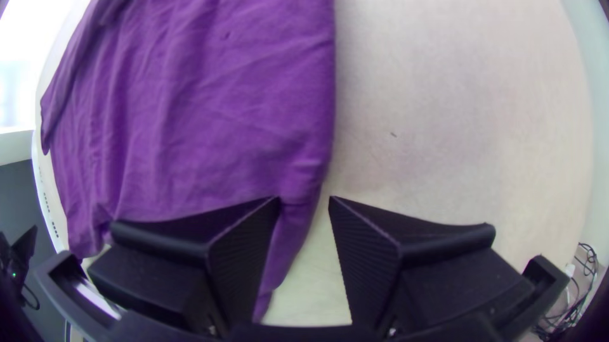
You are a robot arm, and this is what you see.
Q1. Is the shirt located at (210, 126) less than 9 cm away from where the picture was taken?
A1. no

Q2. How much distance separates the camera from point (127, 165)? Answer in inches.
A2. 5.3 in

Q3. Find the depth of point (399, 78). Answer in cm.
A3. 10.9 cm

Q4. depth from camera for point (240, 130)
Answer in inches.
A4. 4.6 in

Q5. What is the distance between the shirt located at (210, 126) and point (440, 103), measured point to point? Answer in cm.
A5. 13.5 cm

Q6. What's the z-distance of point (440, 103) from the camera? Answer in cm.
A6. 10.6 cm

